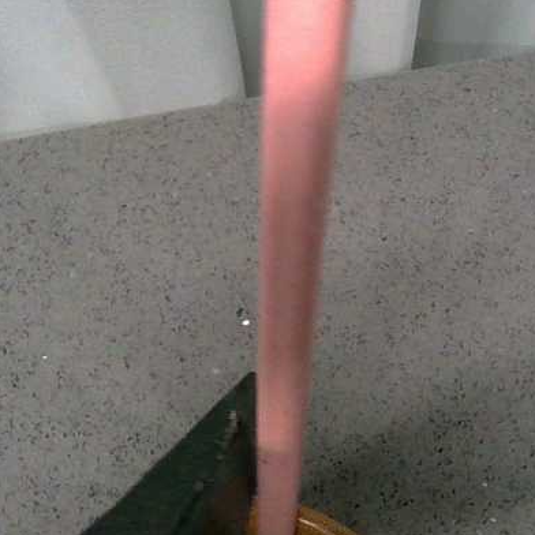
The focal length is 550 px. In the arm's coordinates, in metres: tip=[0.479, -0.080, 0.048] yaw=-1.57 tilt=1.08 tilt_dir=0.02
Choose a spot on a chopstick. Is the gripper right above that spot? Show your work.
Chopstick: at (302, 204)
Going straight down, the gripper lands at: (369, 504)
Offset right in the image ≈ -0.011 m
Offset up in the image ≈ -0.002 m
Image right, in the arm's axes = (cos(yaw), sin(yaw)) = (cos(-1.57), sin(-1.57)) = (0.001, -1.000)
Image up, in the arm's axes = (-sin(yaw), cos(yaw)) = (1.000, 0.001)
Move = offset right × image right + offset up × image up = -0.011 × (0.001, -1.000) + (-0.002) × (1.000, 0.001) = (-0.002, 0.011) m
New position = tip + move = (0.479, -0.080) + (-0.002, 0.011) = (0.477, -0.069) m
Distance to move = √((-0.002)² + 0.011²) = 0.011 m
Lined up (within 0.02 m)? 0.011 < 0.02, so yes
